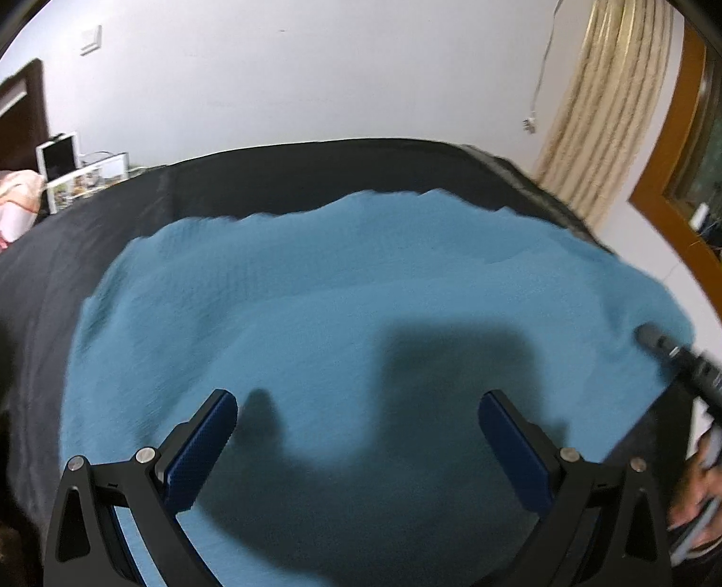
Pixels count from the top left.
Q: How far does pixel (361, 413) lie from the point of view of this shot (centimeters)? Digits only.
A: 13.9
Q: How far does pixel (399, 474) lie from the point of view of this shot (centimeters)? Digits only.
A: 12.0
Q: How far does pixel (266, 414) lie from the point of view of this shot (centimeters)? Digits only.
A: 13.1
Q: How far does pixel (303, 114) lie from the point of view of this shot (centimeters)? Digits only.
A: 76.1
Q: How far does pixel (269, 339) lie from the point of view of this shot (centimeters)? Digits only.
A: 16.0
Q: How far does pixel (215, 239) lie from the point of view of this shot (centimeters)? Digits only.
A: 19.7
